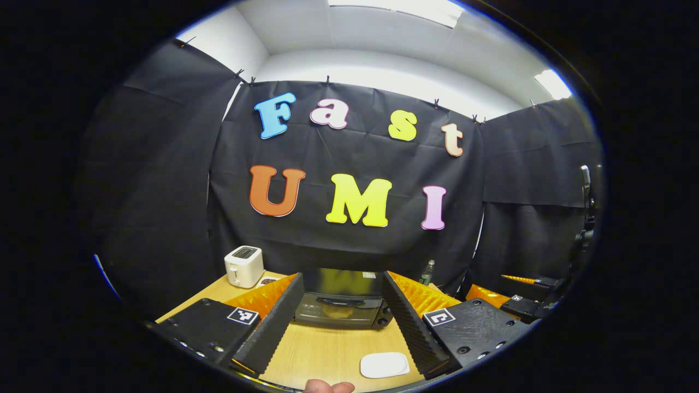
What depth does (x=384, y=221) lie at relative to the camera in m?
0.872

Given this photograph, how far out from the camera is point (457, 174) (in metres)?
0.864

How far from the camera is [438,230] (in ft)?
2.900

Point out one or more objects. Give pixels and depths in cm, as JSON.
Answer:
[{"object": "oven", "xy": [342, 305], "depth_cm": 37.7}, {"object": "white toaster", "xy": [243, 266], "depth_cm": 51.3}]

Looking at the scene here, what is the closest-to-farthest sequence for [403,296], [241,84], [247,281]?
[403,296]
[247,281]
[241,84]

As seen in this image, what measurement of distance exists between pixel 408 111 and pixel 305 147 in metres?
0.657

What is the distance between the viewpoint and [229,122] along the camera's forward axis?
72.2 cm

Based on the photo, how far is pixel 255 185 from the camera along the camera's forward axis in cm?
78.6

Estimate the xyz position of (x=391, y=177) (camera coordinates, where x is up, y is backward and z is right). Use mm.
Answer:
(141, -877, 227)

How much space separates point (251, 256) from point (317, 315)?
1.232 ft

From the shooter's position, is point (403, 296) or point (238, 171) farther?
point (238, 171)

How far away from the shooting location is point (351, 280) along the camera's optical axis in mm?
501

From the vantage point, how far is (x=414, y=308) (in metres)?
0.079

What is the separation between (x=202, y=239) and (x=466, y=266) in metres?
1.562

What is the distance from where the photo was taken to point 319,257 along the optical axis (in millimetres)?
816

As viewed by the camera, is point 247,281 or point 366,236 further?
point 366,236

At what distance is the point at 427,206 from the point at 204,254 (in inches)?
49.56

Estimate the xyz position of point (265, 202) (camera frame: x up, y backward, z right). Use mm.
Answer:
(-7, -795, -407)
